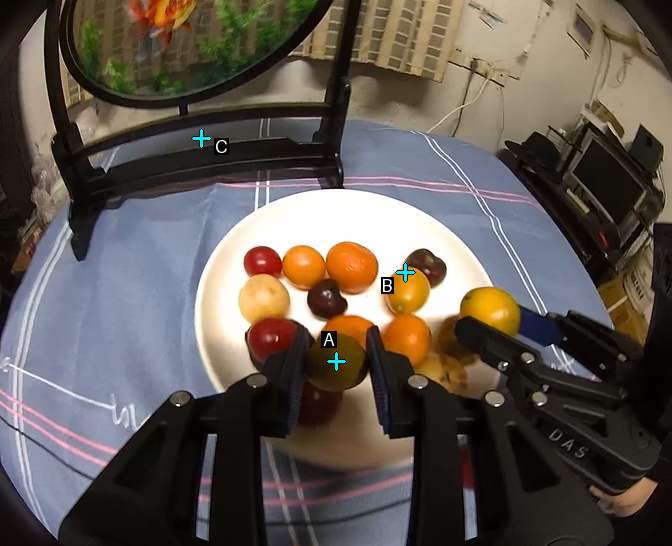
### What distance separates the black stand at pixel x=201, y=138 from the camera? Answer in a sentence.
The distance between the camera and the black stand at pixel x=201, y=138 comes out to 0.355 m.

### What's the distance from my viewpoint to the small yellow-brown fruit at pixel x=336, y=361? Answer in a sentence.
The range from the camera to the small yellow-brown fruit at pixel x=336, y=361 is 0.101 m.

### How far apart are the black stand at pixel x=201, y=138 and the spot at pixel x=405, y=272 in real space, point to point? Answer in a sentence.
The direct distance between the black stand at pixel x=201, y=138 and the spot at pixel x=405, y=272 works out to 0.390 m.

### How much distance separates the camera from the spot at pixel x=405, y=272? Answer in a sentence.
As far as I can tell, the spot at pixel x=405, y=272 is 0.204 m from the camera.

